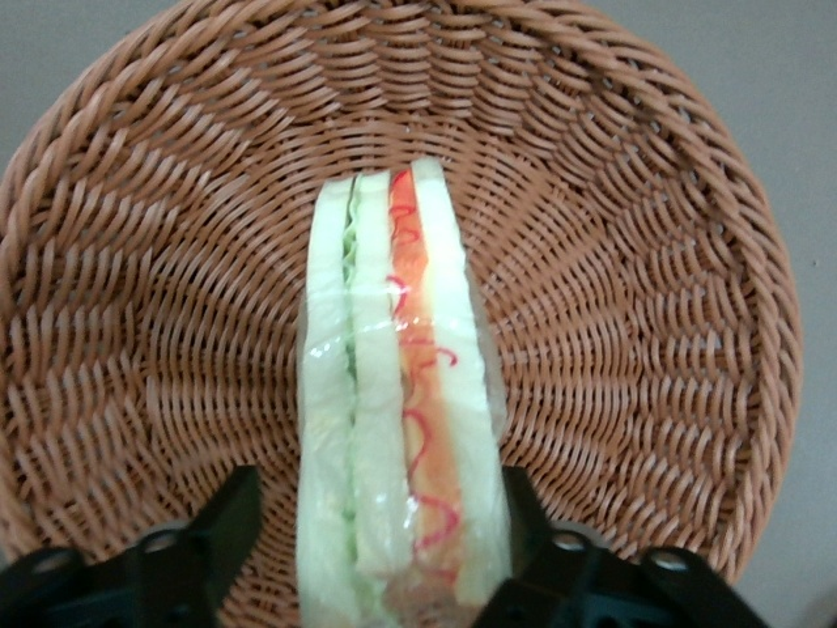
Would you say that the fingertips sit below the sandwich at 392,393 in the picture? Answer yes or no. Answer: Yes.
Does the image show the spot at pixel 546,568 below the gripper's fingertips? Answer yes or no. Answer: Yes.
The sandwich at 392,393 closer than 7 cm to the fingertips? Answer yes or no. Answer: Yes.
